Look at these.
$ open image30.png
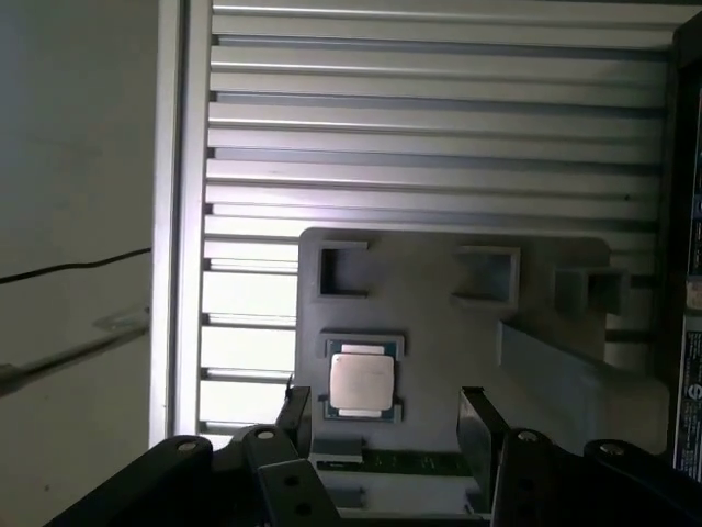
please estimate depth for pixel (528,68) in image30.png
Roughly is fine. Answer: I'd estimate 302 mm.
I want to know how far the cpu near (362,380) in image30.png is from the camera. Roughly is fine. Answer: About 290 mm.
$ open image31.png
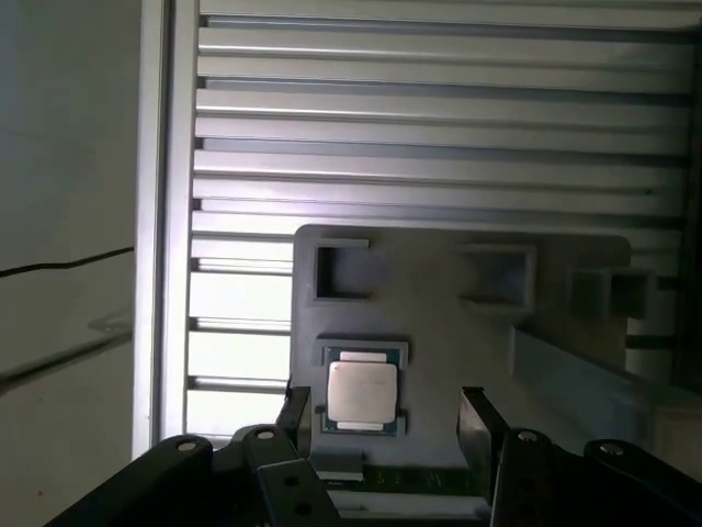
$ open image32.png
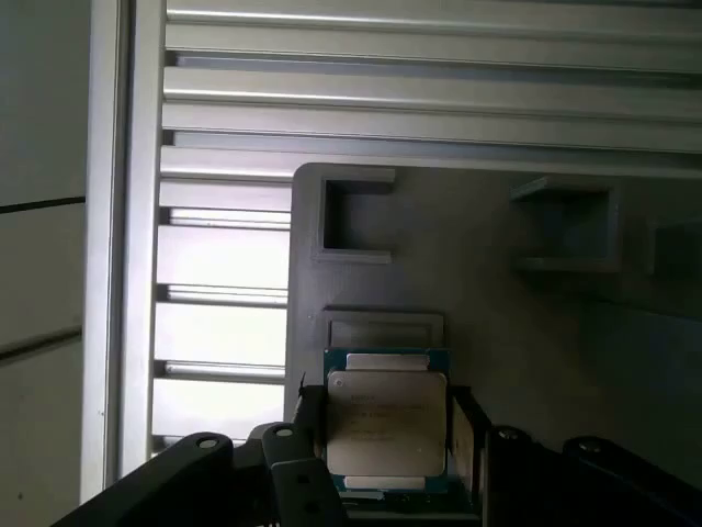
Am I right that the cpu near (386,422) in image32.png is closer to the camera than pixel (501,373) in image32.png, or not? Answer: yep
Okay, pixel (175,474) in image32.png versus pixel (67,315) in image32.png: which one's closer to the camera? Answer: Pixel (175,474) in image32.png is nearer the lens.
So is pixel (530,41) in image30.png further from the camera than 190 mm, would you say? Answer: yep
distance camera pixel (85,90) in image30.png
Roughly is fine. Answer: About 1144 mm.
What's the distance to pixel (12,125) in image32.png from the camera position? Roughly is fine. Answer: About 1056 mm.
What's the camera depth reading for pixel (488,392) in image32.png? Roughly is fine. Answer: About 216 mm.
